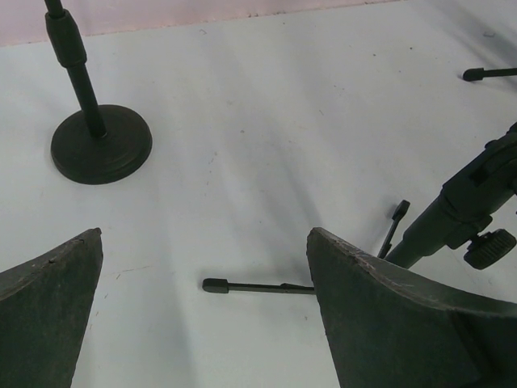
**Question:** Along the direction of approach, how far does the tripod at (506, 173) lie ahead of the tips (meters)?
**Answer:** 0.011 m

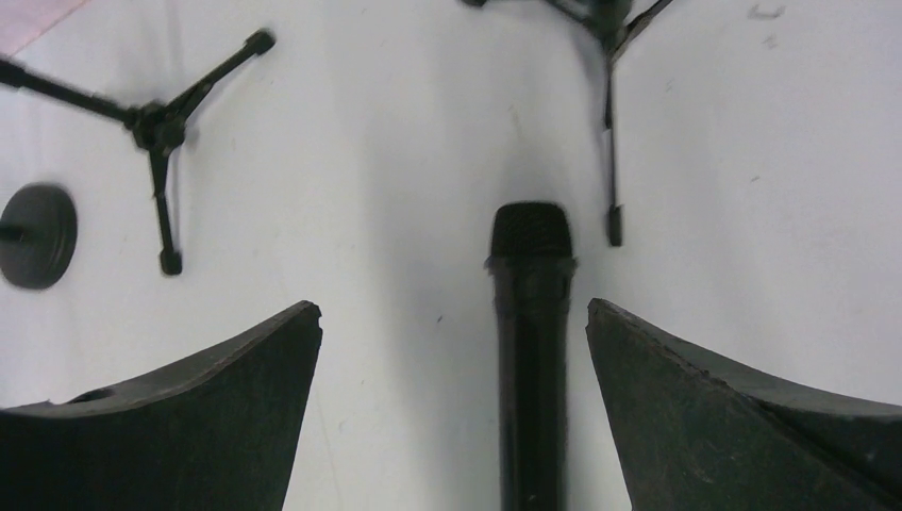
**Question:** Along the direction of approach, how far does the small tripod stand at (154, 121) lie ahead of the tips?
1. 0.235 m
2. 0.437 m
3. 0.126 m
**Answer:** 1

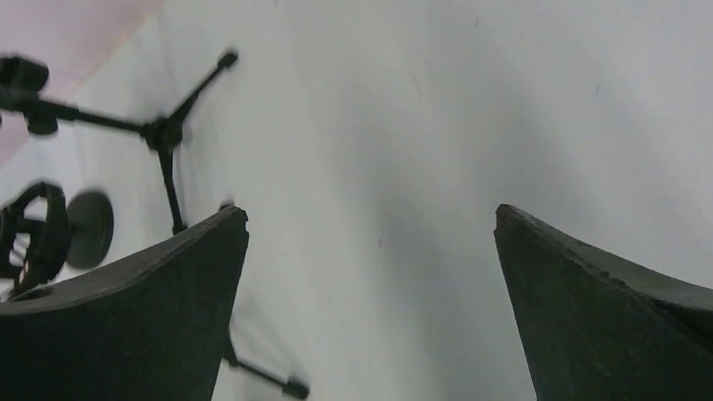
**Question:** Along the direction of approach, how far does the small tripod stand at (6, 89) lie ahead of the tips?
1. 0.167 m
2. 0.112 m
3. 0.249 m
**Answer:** 1

